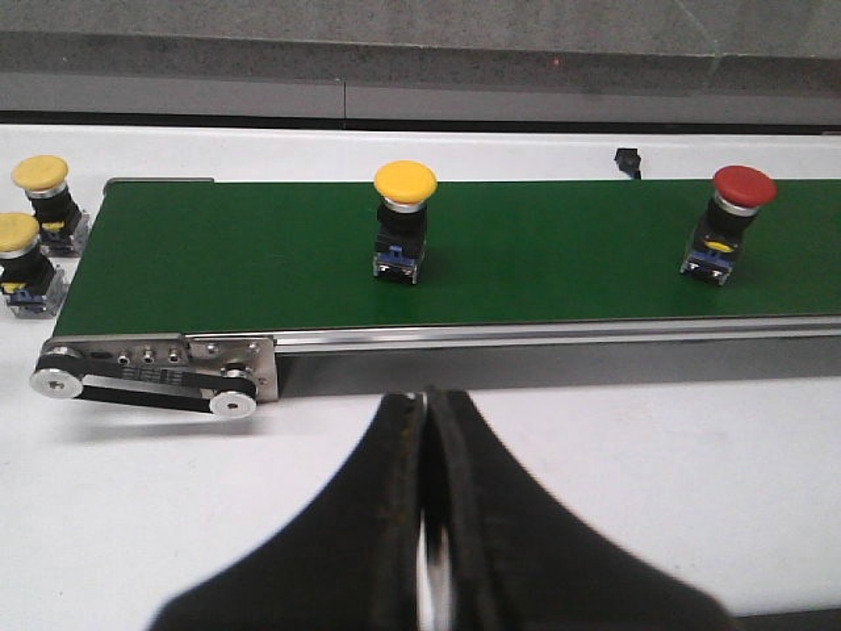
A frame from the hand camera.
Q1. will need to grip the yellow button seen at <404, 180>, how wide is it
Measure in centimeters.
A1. 3.7

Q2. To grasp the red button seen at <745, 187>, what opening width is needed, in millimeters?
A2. 36

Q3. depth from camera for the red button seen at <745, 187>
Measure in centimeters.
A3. 39.6

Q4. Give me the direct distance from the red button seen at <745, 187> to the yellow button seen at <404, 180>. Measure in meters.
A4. 0.208

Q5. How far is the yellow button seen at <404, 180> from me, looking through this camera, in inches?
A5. 15.1

